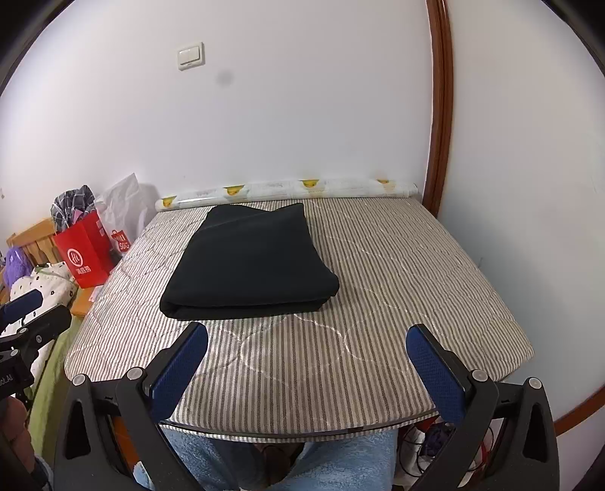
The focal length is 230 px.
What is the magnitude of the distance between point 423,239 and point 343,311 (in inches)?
11.96

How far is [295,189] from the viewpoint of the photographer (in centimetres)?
70.2

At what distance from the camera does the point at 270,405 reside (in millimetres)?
254

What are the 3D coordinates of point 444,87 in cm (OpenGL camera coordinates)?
(42.9, 53.5, -50.1)

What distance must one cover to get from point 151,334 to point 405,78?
923 mm

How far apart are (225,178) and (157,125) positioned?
12.66 inches

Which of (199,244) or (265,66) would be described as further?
(265,66)

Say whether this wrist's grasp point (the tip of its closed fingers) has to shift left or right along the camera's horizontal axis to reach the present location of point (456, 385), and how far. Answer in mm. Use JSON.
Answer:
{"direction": "right", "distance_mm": 51}

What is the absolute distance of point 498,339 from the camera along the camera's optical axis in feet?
0.944

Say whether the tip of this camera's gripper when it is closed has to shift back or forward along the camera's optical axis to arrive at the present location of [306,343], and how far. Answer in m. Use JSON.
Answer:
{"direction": "forward", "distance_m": 0.197}

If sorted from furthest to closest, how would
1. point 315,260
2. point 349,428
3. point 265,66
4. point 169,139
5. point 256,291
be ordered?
point 169,139 → point 265,66 → point 315,260 → point 256,291 → point 349,428

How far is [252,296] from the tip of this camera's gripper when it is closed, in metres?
0.216

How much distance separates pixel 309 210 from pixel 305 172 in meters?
0.160

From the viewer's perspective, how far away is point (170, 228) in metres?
0.615

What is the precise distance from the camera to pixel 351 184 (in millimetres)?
709

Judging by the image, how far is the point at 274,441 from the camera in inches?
9.18

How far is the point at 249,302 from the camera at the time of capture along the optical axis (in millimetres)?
330

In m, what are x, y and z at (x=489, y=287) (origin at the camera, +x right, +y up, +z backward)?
(0.380, -0.062, -0.385)

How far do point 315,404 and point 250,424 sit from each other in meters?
0.086

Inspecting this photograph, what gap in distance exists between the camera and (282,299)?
33.3 cm

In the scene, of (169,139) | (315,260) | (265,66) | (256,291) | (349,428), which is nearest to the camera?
(349,428)

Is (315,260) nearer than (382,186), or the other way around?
(315,260)

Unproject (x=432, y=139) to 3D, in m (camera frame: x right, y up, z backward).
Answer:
(0.418, 0.397, -0.642)

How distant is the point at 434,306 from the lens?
36.3cm

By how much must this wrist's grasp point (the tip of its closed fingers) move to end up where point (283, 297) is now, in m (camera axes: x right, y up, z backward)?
(-0.035, -0.020, -0.203)

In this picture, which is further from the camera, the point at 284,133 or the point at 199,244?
the point at 284,133

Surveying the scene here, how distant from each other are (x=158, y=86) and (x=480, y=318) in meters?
1.043
